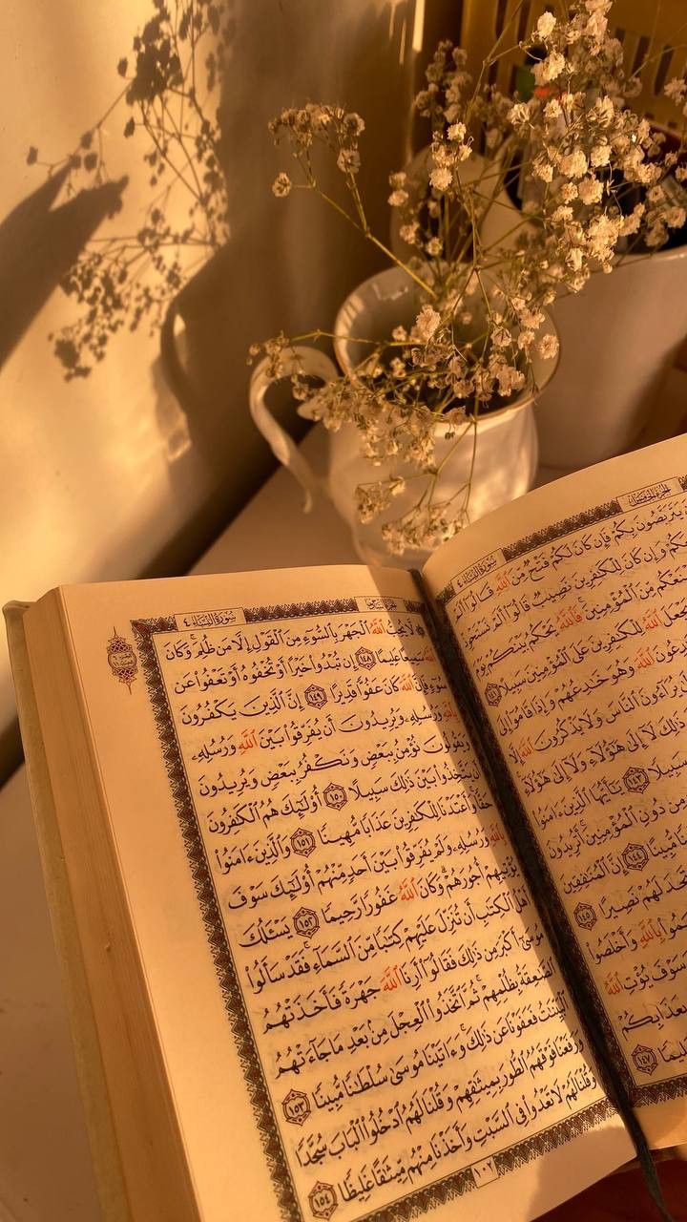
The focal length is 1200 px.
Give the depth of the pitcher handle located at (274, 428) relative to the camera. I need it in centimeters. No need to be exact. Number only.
51

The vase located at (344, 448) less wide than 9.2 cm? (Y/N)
N.

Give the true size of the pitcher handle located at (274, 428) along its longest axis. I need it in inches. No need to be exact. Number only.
3

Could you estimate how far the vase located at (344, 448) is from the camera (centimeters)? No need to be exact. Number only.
51

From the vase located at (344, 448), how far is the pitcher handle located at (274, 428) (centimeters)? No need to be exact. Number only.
3

